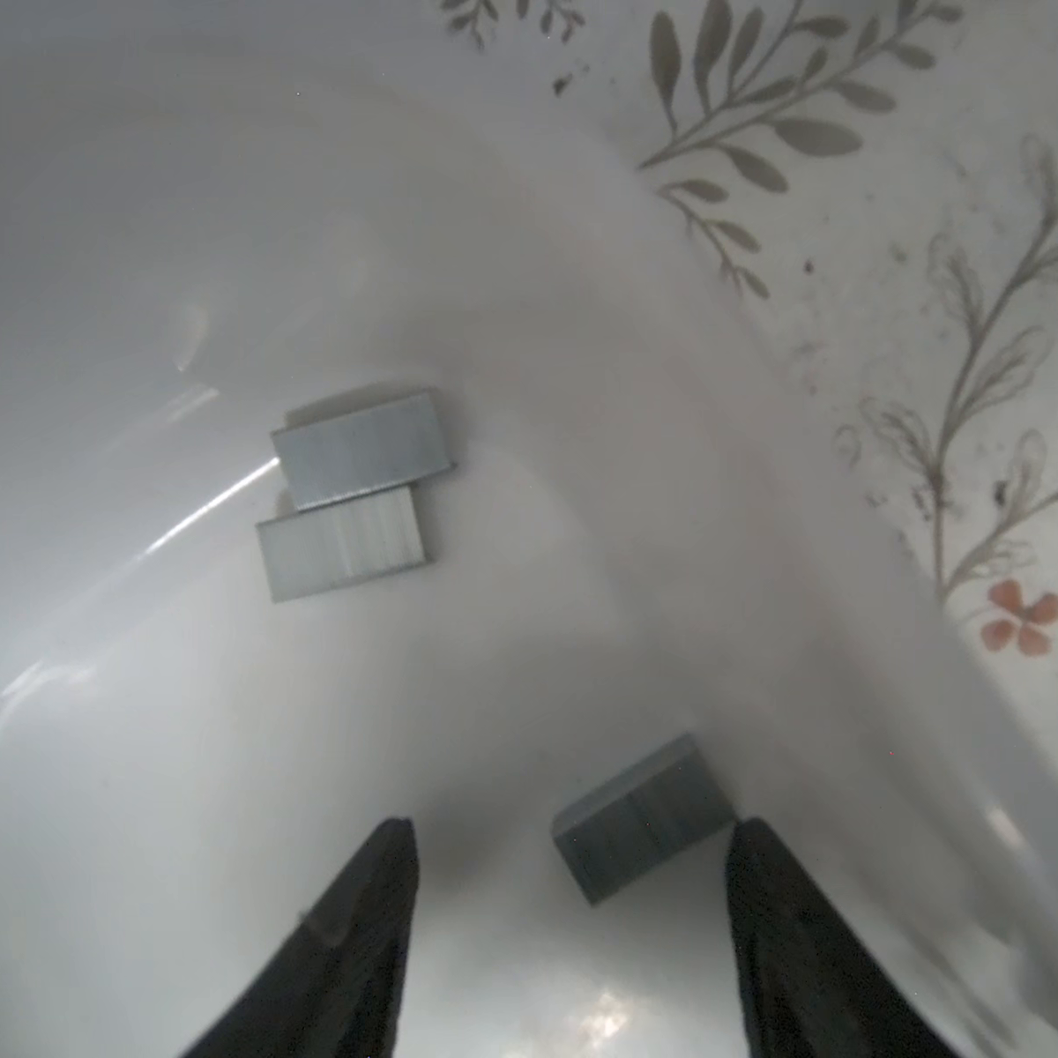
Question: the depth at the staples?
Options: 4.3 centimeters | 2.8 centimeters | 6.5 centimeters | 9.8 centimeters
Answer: 9.8 centimeters

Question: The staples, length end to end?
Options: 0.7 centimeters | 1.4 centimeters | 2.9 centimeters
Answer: 2.9 centimeters

